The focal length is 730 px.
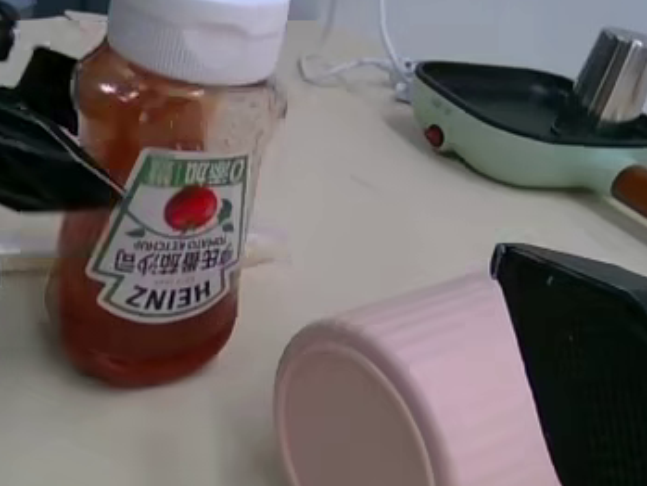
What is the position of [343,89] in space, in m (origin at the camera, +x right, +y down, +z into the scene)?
(0.018, -0.148, 0.709)

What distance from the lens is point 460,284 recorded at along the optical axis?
0.223 metres

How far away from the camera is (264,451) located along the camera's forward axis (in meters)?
0.252

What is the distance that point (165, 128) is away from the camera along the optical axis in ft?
0.718

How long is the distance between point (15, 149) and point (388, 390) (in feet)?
0.421

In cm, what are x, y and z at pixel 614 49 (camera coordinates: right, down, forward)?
(21.7, -14.7, 58.1)

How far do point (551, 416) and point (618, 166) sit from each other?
1.620 feet

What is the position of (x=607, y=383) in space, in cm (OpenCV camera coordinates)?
(2.9, 1.4, 8.0)

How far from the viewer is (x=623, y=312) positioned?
7.8 cm

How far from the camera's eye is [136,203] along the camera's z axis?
8.95 inches

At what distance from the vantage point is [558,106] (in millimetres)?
684

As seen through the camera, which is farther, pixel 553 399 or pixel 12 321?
pixel 12 321

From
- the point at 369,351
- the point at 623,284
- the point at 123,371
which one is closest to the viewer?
the point at 623,284

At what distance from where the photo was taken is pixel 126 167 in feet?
0.729

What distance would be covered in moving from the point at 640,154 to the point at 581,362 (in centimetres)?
52.3

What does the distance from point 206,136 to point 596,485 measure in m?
0.167

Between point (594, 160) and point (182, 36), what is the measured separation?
0.405 m

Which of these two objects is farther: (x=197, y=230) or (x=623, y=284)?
(x=197, y=230)

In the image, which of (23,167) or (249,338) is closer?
(23,167)

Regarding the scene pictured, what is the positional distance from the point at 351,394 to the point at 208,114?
93 millimetres

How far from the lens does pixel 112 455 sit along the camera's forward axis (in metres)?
0.234

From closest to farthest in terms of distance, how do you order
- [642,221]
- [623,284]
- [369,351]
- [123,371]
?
[623,284] < [369,351] < [123,371] < [642,221]

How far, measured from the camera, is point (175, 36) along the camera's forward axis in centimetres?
21.0
